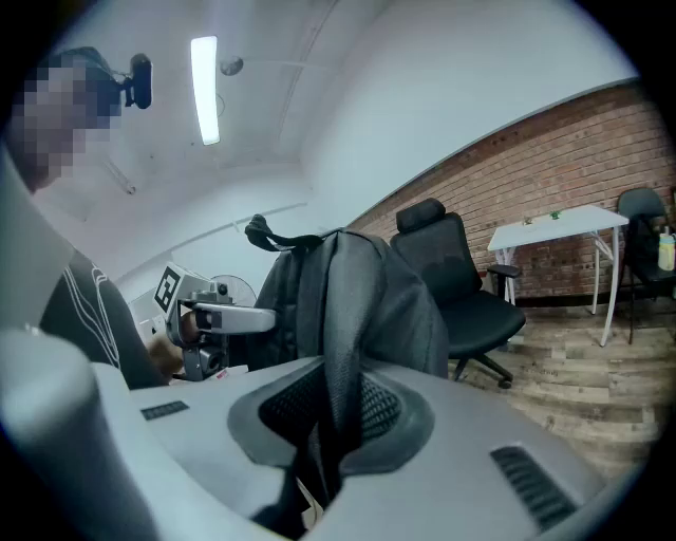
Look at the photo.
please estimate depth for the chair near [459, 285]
That's 35.0 in.

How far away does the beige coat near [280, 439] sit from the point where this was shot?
I don't see any beige coat in this image.

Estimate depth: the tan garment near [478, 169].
I'd need a view that shows the tan garment, and this one doesn't.

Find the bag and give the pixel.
[343, 349]

